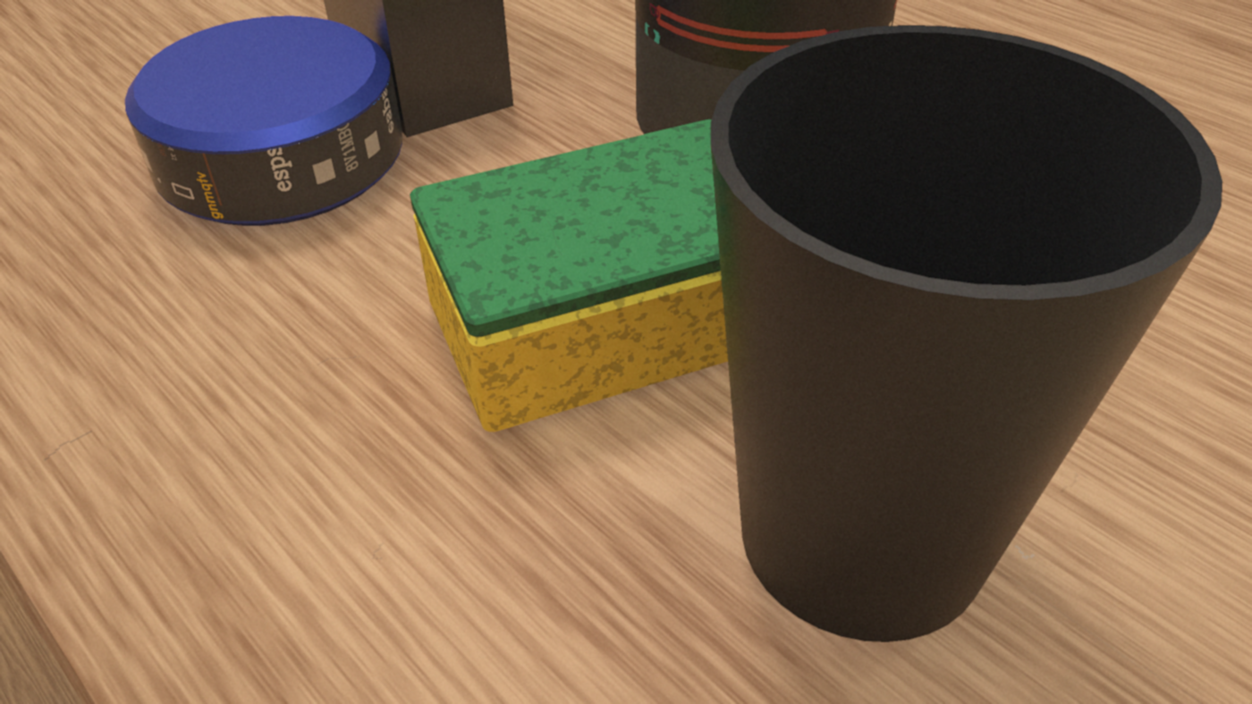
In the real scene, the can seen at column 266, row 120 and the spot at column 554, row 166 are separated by 10cm, point to point.
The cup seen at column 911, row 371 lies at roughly 16cm from the camera.
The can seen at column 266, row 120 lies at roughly 32cm from the camera.
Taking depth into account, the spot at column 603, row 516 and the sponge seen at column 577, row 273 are 6cm apart.
